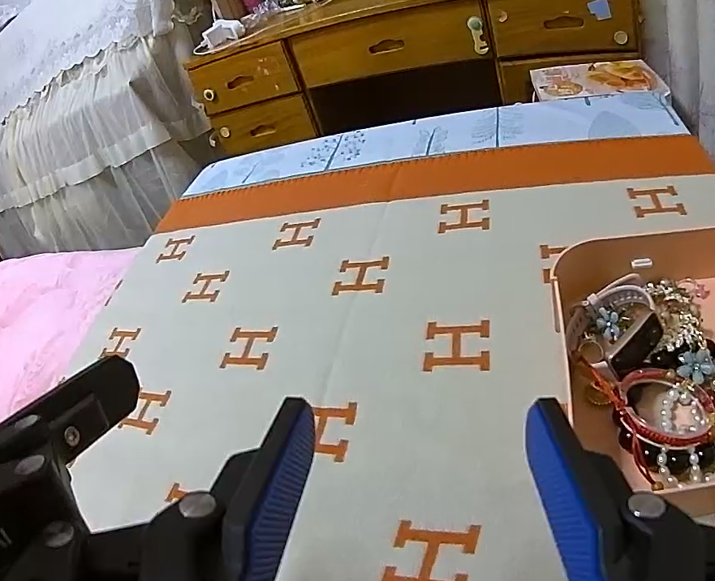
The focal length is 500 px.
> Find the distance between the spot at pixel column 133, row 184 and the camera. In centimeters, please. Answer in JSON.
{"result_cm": 149.0}
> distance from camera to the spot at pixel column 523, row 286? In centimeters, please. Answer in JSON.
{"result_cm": 35.5}
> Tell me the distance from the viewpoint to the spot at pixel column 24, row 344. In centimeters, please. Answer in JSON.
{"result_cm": 82.9}
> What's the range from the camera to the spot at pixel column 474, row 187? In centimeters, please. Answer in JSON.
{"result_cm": 46.9}
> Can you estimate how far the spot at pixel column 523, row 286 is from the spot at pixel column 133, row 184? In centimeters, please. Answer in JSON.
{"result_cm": 146.7}
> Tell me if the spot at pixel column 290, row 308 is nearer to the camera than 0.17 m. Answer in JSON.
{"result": false}
